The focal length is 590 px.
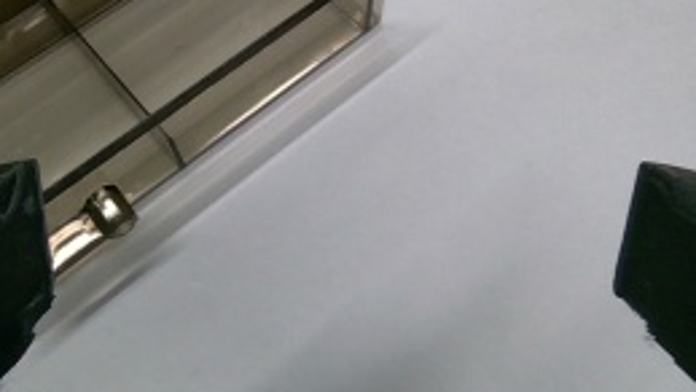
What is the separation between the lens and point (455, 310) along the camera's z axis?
0.498ft

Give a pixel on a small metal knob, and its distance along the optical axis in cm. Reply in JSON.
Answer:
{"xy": [111, 210], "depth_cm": 14.2}

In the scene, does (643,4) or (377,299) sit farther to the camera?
(643,4)

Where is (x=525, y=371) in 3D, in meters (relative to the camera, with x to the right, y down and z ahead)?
(0.042, 0.042, 0.146)

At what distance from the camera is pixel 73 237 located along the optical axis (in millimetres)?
145

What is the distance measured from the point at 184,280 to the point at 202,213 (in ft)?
0.06

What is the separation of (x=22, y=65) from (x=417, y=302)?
0.14 meters

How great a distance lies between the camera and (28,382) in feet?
0.46

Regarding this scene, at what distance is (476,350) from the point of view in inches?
5.82

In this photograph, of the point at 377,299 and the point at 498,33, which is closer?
the point at 377,299

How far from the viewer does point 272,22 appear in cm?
18.8

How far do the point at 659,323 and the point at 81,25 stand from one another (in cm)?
18.3

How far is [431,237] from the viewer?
0.524 feet

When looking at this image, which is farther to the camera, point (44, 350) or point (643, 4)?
point (643, 4)

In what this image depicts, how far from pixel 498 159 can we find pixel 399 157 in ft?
0.09

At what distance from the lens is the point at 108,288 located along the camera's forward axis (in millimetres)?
152

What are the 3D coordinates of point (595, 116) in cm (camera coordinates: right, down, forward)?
(7.1, -2.3, 17.5)

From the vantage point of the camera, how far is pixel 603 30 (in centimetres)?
18.7
